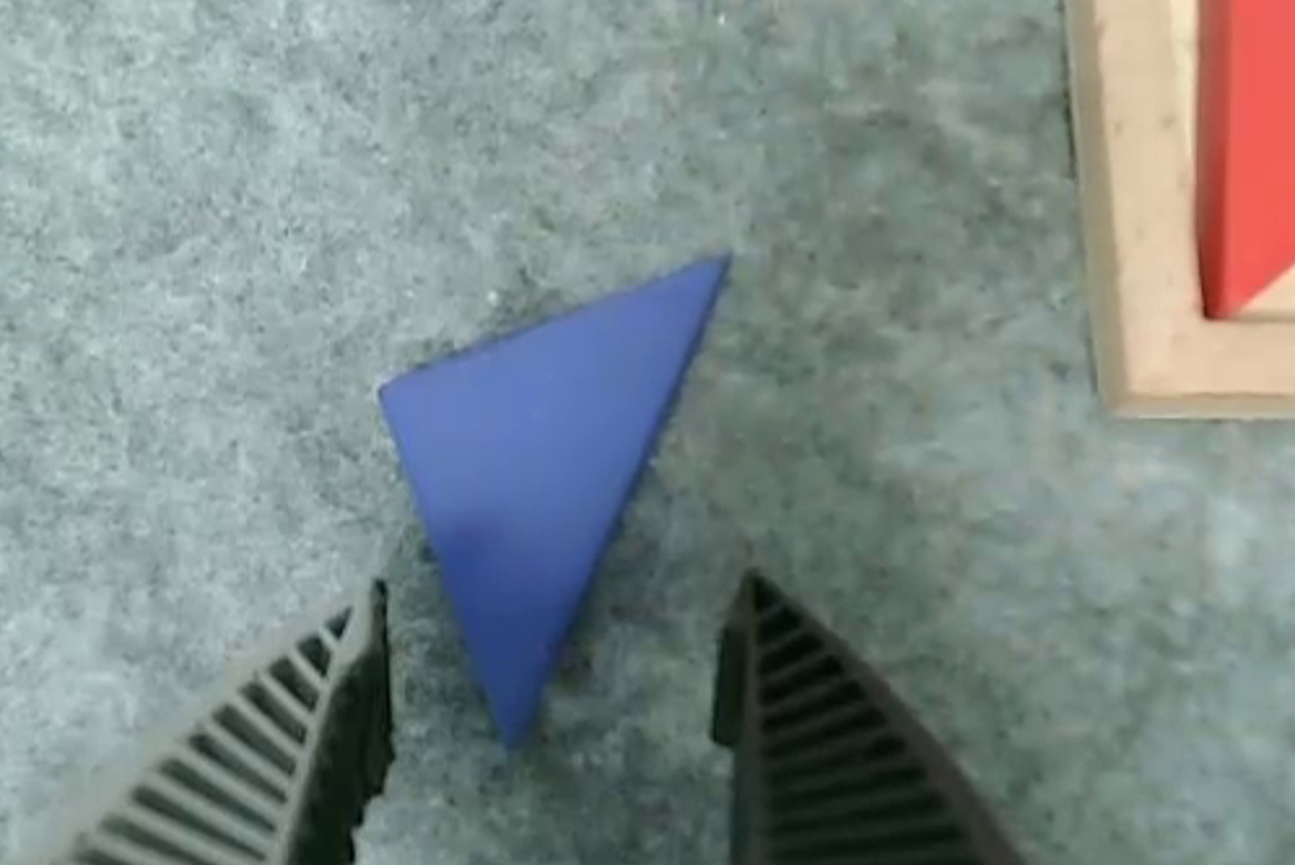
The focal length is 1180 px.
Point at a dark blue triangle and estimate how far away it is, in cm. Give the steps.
Location: (543, 466)
Opposite edges: (380, 396), (630, 506)
Size in pixels = √((630 − 380)² + (506 − 396)²) = 273 px
Physical size ≈ 2.9 cm
Distance = focal length × physical size / size in pixels = 1180 × 2.9 / 273 = 12.5 cm
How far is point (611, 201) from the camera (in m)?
0.136
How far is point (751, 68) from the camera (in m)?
0.137
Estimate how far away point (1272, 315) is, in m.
0.132
